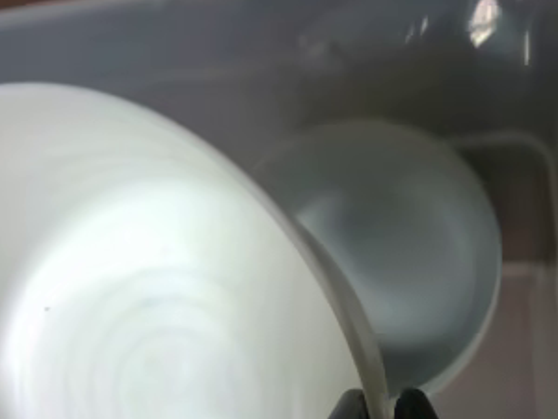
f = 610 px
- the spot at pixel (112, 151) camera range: 0.135 metres
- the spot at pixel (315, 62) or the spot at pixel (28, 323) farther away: the spot at pixel (315, 62)
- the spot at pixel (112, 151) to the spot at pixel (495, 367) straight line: 0.206 metres
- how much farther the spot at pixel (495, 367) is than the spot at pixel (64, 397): 0.111 metres
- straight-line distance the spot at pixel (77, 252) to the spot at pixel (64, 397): 0.035 metres
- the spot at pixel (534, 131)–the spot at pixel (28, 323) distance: 0.230 metres
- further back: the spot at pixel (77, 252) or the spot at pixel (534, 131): the spot at pixel (534, 131)
